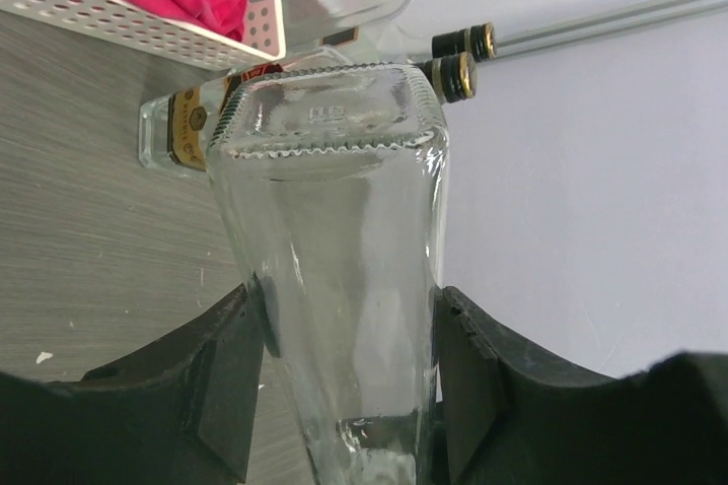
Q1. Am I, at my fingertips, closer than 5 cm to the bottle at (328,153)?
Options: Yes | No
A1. No

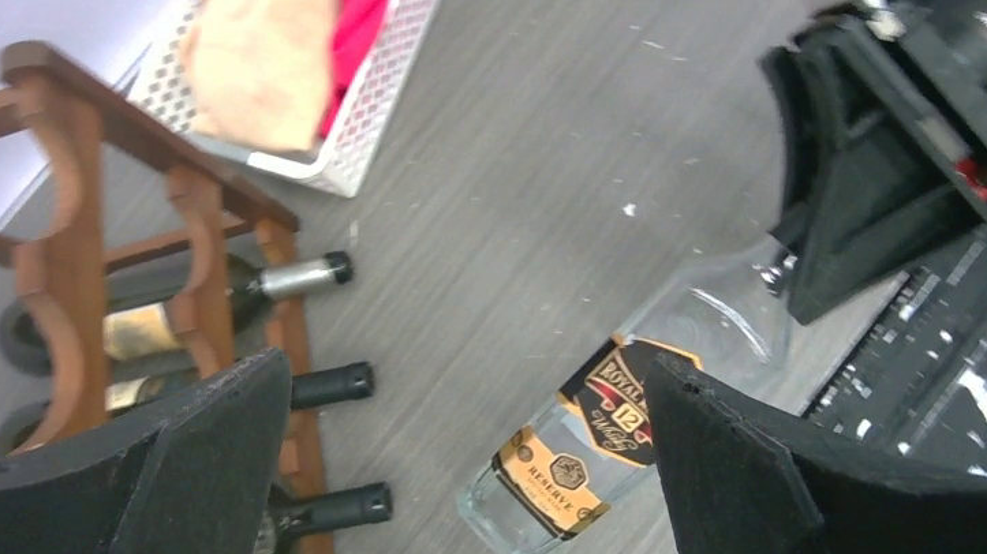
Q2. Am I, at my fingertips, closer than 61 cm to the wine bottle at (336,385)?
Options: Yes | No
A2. Yes

